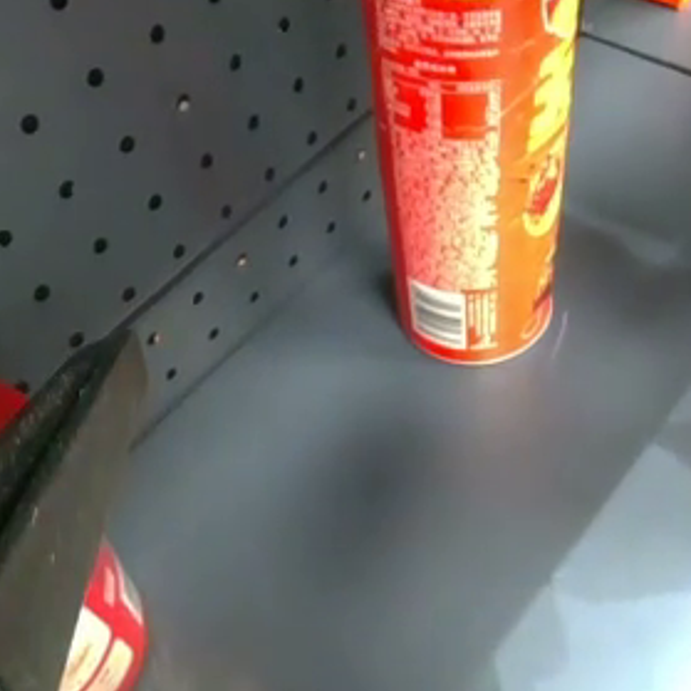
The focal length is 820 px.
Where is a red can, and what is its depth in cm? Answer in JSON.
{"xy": [471, 13], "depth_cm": 21.5}
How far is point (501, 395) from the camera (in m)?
0.33
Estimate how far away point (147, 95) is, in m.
0.26
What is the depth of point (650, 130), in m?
0.40
